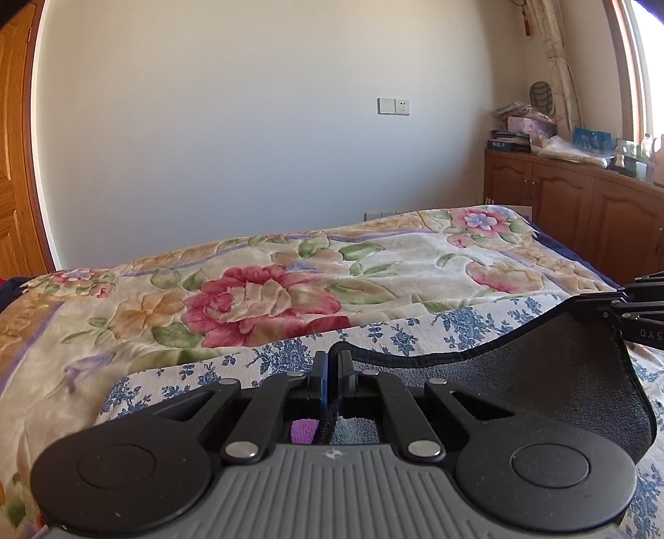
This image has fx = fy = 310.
- distance camera to pixel (198, 73) (centimeters): 106
- pixel (364, 43) distance to camera (centimeters): 116
- camera depth of pixel (530, 227) (centimeters): 76
- shallower of pixel (212, 375) and pixel (527, 86): pixel (212, 375)
- extra camera distance pixel (382, 214) compared to pixel (358, 287) (centimeters): 103
- d(pixel (530, 227), pixel (382, 214)) (centimeters): 89
- measured distance pixel (358, 287) to pixel (212, 375) (centimeters): 30
- spatial distance pixel (198, 73) to pixel (364, 43) (centimeters): 80
